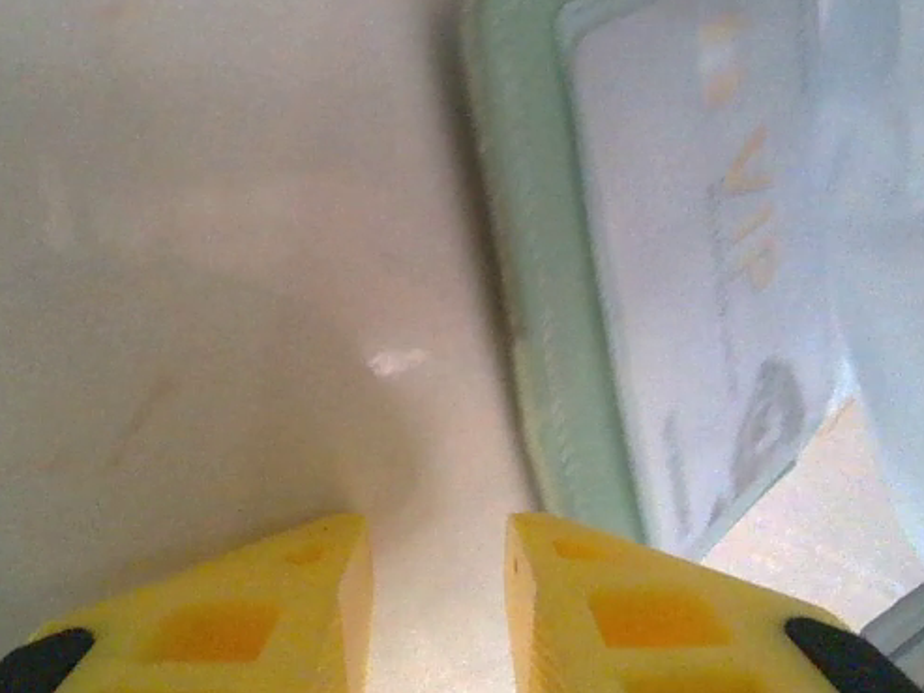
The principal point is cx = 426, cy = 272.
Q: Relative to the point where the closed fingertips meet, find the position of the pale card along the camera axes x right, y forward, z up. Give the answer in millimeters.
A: (40, 18, 40)
